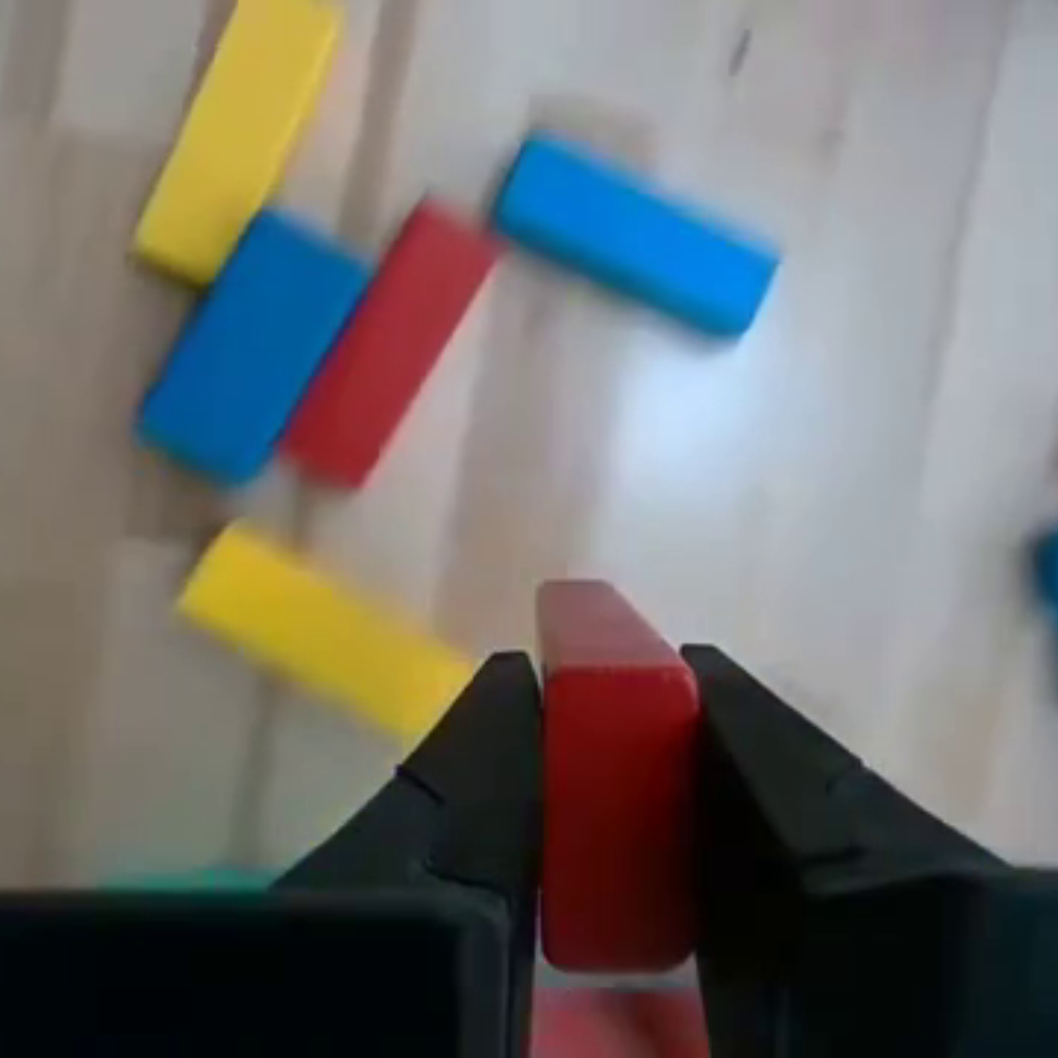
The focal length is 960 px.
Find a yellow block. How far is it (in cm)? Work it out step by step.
Pixel: (254, 101)
Endpoints: (188, 111), (290, 156)
Size in pixels = sqrt((290 - 188)**2 + (156 - 111)**2) = 111 px
Real size ~ 2.6 cm
Distance from the camera = focal length * real size / size in pixels = 960 * 2.6 / 111 = 22.5 cm
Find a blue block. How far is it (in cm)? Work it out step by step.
Pixel: (580, 210)
Endpoints: (509, 175), (759, 300)
Size in pixels = sqrt((759 - 509)**2 + (300 - 175)**2) = 280 px
Real size ~ 7.4 cm
Distance from the camera = focal length * real size / size in pixels = 960 * 7.4 / 280 = 25.4 cm
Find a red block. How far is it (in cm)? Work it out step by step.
Pixel: (445, 254)
Endpoints: (312, 477), (462, 221)
Size in pixels = sqrt((462 - 312)**2 + (477 - 221)**2) = 297 px
Real size ~ 7.5 cm
Distance from the camera = focal length * real size / size in pixels = 960 * 7.5 / 297 = 24.2 cm
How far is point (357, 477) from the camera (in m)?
0.243
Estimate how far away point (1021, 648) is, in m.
0.290
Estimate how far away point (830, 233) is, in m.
0.272
